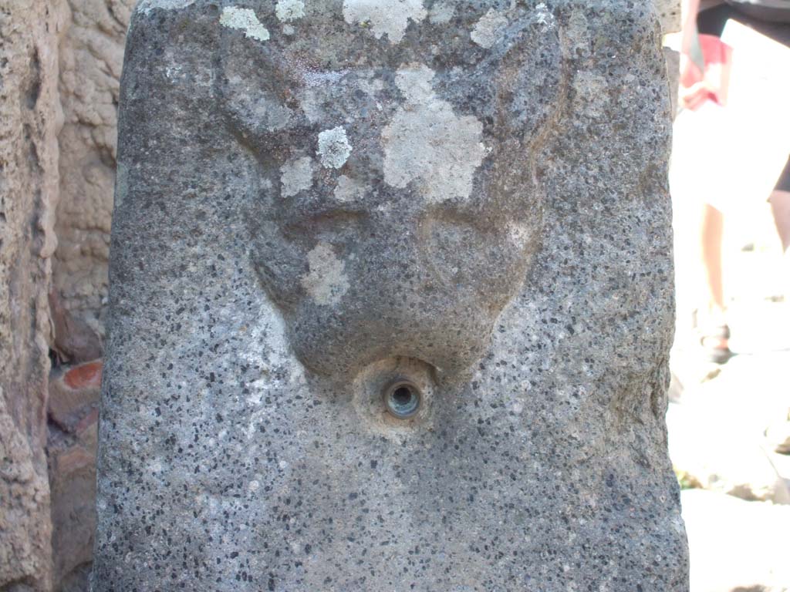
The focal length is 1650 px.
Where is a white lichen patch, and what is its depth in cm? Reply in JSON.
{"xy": [430, 141], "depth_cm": 148.1}
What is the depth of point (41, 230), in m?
1.745
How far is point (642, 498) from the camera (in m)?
1.531
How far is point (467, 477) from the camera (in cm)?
151.2
